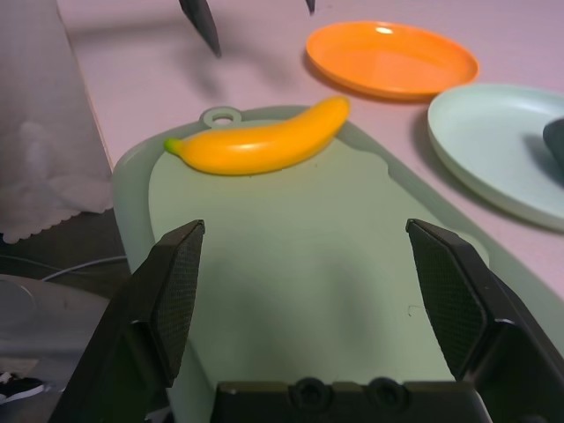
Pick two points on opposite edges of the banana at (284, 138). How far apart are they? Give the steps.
True size ~ 13.6 cm
Endpoints: (187, 163), (343, 123)
Size in pixels = sqrt((343 - 187)**2 + (163 - 123)**2) = 161 px
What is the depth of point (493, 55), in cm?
43.9
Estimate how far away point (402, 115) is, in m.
0.340
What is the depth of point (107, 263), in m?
1.128
